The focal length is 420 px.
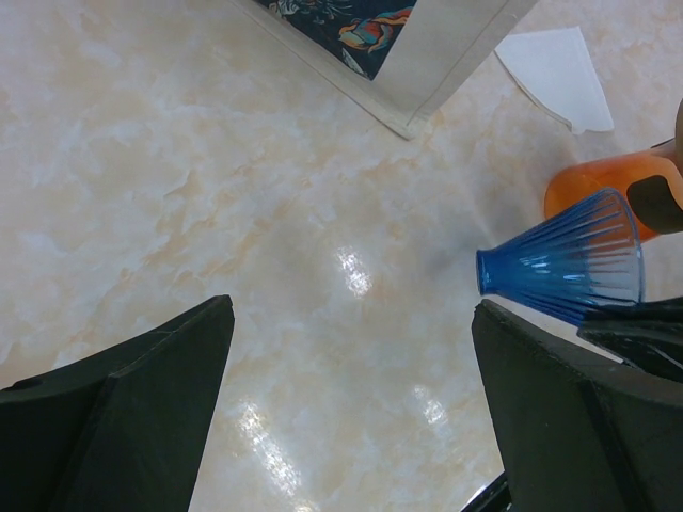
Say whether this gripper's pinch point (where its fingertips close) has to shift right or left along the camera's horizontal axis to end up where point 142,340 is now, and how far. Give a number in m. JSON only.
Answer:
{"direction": "left", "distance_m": 0.051}

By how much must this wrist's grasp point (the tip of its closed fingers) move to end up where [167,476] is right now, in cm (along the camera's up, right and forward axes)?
(-3.4, -4.4, -5.0)

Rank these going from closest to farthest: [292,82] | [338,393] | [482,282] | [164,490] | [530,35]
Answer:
[164,490]
[482,282]
[338,393]
[292,82]
[530,35]

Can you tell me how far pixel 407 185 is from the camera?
0.34 meters

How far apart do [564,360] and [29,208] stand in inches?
11.80

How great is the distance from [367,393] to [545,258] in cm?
15.3

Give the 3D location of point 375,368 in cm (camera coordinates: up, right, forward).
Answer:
(-8.2, 2.1, 30.7)

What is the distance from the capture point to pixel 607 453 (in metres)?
0.07

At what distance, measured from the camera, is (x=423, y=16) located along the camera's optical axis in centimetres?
24.8

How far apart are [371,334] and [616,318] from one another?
0.16 meters

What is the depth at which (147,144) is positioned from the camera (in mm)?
283

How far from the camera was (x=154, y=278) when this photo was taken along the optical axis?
27.1cm

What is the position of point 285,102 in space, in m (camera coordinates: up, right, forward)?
(0.118, -0.047, 0.319)

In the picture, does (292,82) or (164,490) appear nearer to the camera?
(164,490)

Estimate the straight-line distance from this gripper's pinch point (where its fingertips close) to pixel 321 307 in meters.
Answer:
0.15

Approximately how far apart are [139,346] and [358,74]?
0.28 metres

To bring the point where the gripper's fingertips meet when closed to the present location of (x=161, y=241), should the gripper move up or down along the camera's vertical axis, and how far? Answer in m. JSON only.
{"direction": "up", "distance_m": 0.029}

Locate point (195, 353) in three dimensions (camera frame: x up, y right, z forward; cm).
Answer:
(-2.7, -4.2, 11.6)

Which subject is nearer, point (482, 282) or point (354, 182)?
point (482, 282)

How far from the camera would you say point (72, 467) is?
2.63 inches

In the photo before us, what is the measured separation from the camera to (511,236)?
36.3cm

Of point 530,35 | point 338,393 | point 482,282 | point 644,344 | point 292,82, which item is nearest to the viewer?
point 644,344

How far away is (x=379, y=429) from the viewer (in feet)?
0.99

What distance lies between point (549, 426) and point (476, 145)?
0.32 m

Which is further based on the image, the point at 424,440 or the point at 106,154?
the point at 424,440

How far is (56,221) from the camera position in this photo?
259 millimetres

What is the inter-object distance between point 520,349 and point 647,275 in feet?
1.29
